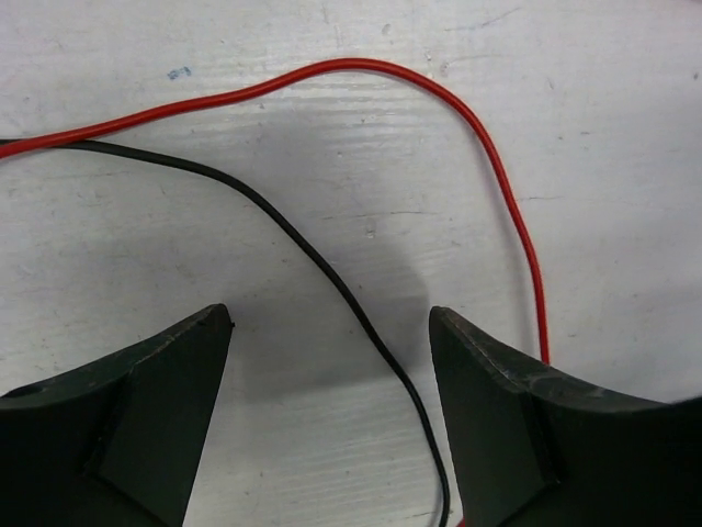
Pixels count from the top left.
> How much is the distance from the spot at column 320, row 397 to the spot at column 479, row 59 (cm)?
13.2 cm
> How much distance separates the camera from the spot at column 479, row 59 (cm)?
13.9 cm
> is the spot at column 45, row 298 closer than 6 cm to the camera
No
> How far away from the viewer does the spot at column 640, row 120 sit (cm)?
15.2 cm
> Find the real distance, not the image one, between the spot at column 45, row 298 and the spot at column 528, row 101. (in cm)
17.5 cm
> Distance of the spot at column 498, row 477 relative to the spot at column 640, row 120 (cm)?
13.8 cm
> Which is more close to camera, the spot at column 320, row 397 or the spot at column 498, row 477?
The spot at column 498, row 477
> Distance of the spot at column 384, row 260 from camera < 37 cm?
Yes
